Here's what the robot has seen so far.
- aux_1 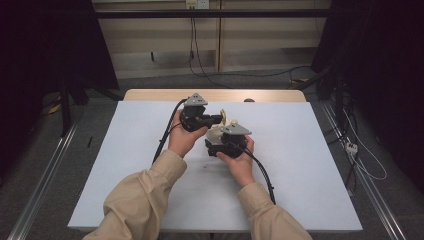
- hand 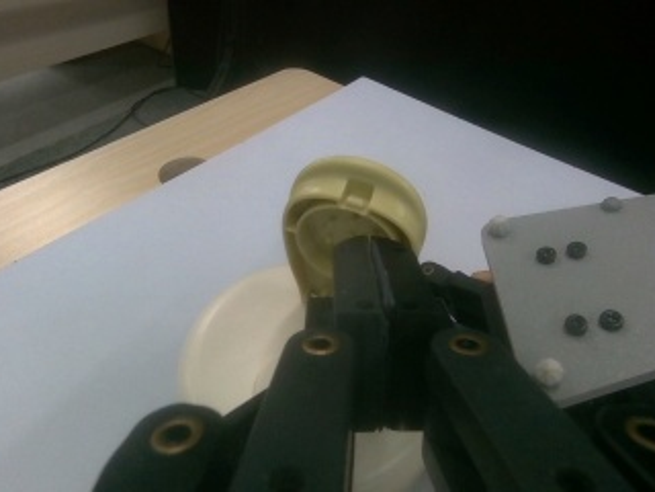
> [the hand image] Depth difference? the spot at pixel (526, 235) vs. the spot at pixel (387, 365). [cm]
roughly 3.4cm
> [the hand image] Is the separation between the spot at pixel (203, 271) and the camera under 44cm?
yes
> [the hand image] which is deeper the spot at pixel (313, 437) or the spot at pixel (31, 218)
the spot at pixel (31, 218)
